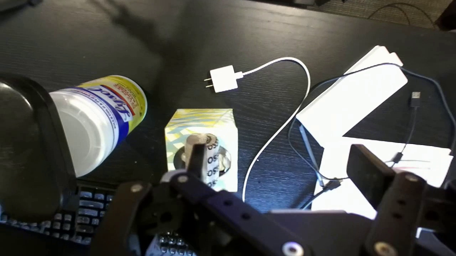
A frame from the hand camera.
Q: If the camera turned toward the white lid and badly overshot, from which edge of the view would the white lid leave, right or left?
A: right
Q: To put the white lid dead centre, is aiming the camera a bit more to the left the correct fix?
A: yes
